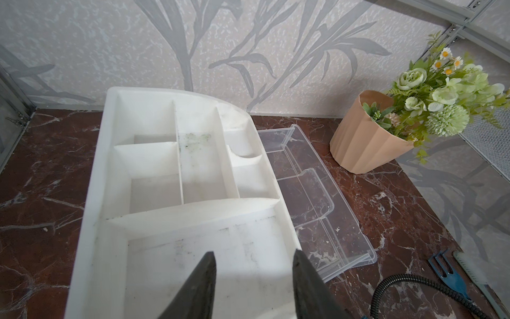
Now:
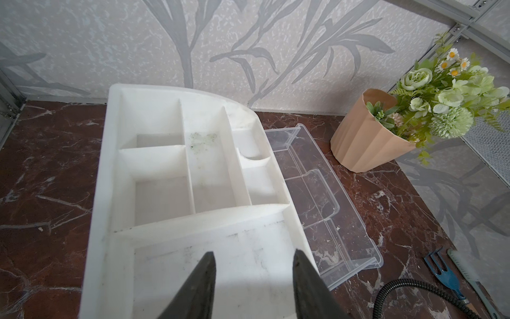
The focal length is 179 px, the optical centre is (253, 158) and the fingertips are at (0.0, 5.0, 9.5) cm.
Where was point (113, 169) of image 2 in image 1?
[107, 163]
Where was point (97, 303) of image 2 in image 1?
[86, 285]
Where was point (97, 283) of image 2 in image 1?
[87, 265]
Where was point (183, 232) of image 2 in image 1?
[175, 225]
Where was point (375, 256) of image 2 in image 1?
[369, 252]
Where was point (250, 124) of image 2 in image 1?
[244, 125]
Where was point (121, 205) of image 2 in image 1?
[115, 197]
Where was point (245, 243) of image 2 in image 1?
[235, 236]
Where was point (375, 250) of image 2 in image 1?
[370, 247]
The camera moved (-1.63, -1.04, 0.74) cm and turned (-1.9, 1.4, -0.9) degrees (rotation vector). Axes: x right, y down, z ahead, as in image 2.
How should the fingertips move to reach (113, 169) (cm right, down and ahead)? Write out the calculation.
In image 1: (107, 163)
Lens distortion: small
Without the rotation = (107, 163) rotated by (1.9, -1.4, 0.9) degrees = (100, 155)
Disparity in y = 155 - 169 = -14 px
Pixels from centre = 155 - 158 = -3 px
Depth = (focal length * move down - pixels from centre * move ahead) / disparity = (179 * (-1.04) - (-3) * 0.74) / (-14) = (-186.16 - (-2.22)) / (-14) = -183.94 / (-14) = 13.1 cm
Right of the camera = (x - centre x) * depth / focal length = (113 - 253) * 13.1 / 179 = -10.2 cm
Down from the camera = (y - centre y) * depth / focal length = (169 - 158) * 13.1 / 179 = 0.8 cm
Offset = (right, down, depth) - fingertips = (-10.2, 0.8, 13.1) - (0.0, 5.0, 9.5) = (-10.2, -4.2, 3.6) cm
Between the fingers? no
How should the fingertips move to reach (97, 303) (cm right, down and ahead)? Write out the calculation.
In image 1: (86, 285)
Lens distortion: small
Without the rotation = (86, 285) rotated by (1.9, -1.4, 0.9) degrees = (80, 276)
Disparity in y = 276 - 303 = -27 px
Pixels from centre = 276 - 158 = 118 px
Depth = (focal length * move down - pixels from centre * move ahead) / disparity = (179 * (-1.04) - 118 * 0.74) / (-27) = (-186.16 - 87.32) / (-27) = -273.48 / (-27) = 10.1 cm
Right of the camera: about -8.9 cm
Down from the camera: about 7.7 cm
Offset = (right, down, depth) - fingertips = (-8.9, 7.7, 10.1) - (0.0, 5.0, 9.5) = (-8.9, 2.7, 0.6) cm
Between the fingers? no
